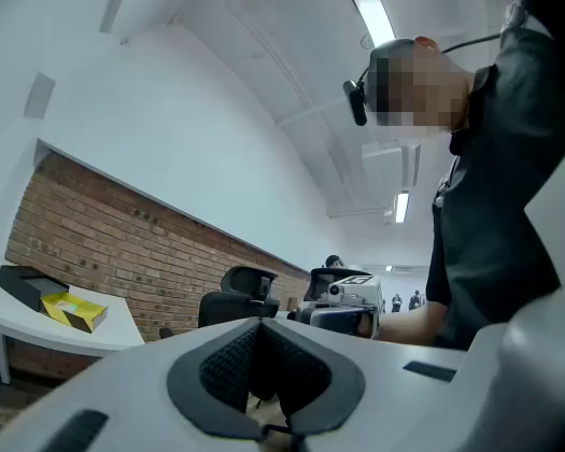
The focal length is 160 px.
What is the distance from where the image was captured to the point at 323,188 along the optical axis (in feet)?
11.157

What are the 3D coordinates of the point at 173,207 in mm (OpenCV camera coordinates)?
(-725, -139, 948)

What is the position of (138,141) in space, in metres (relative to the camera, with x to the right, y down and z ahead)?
(-0.882, -0.563, 0.734)

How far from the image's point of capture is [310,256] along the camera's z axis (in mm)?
2753

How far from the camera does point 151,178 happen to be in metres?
0.814

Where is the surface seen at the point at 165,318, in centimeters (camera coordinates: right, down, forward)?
(-84.7, 67.6, 89.4)

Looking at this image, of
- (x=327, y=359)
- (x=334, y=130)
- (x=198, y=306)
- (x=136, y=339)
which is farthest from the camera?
(x=334, y=130)

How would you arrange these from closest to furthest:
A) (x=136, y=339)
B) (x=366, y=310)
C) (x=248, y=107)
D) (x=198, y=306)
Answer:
(x=366, y=310) < (x=136, y=339) < (x=198, y=306) < (x=248, y=107)

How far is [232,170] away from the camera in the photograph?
142.5cm

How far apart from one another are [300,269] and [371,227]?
2883 mm

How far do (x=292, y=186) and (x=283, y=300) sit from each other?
1672 millimetres

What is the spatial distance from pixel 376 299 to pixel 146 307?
128.6 cm

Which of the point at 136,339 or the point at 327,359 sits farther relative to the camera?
the point at 136,339

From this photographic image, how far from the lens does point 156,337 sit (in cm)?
80.5

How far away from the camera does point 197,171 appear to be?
1108 mm

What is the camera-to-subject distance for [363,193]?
323.8 cm

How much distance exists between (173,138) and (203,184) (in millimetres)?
415

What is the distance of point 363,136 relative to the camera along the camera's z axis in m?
2.143

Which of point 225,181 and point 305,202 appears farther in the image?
point 305,202

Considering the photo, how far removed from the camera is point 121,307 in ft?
1.831

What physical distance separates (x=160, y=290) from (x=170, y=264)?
0.204 metres

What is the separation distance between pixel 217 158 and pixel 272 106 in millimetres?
1289

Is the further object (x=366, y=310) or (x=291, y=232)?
(x=291, y=232)
